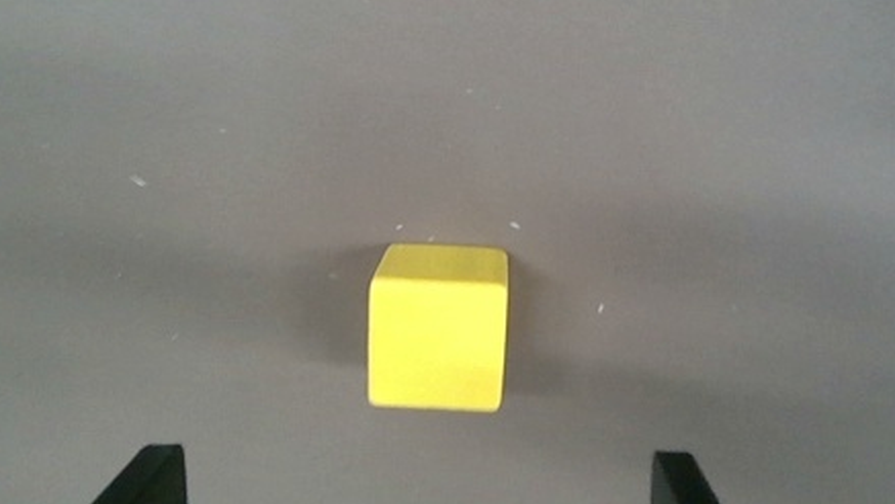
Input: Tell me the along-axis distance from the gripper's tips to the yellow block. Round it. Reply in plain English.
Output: To be level with the yellow block, the gripper must still advance 5 inches.
